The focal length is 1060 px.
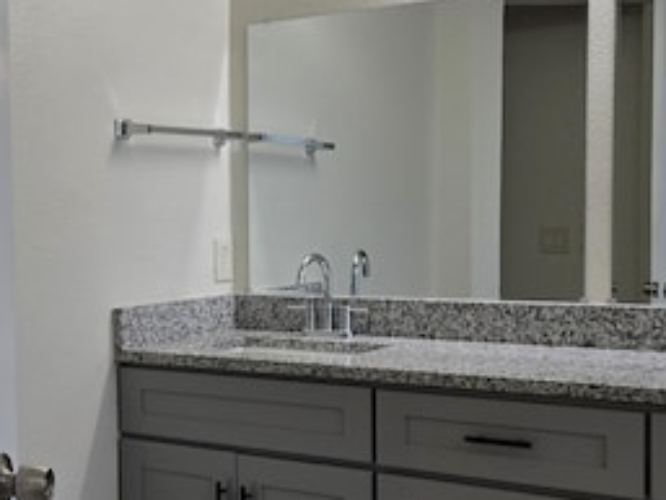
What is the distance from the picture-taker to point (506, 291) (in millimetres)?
2731

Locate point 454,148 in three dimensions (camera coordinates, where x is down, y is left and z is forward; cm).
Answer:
(-26, -30, 283)

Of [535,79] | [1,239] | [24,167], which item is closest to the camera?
[1,239]

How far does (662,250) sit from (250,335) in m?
1.03

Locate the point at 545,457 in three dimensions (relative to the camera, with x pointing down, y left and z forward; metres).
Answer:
(0.40, -0.40, 2.13)

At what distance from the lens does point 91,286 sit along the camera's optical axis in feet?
8.09

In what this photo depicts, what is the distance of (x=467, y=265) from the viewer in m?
2.79

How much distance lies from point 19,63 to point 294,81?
0.93 metres

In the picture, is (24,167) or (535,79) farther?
(535,79)

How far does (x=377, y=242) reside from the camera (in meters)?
2.90

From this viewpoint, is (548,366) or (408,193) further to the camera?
(408,193)

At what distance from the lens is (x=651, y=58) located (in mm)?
2601

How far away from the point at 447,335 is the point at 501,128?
532 millimetres

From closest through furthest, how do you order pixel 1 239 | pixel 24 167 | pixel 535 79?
pixel 1 239 < pixel 24 167 < pixel 535 79

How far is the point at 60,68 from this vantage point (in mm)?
2360

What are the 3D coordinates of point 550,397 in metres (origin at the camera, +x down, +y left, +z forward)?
(0.28, -0.40, 2.11)

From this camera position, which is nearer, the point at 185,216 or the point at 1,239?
the point at 1,239

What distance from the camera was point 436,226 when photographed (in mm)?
2834

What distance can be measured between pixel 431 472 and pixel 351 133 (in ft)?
3.53

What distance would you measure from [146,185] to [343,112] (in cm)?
61

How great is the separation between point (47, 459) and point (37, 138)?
72 cm

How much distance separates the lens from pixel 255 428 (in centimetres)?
240
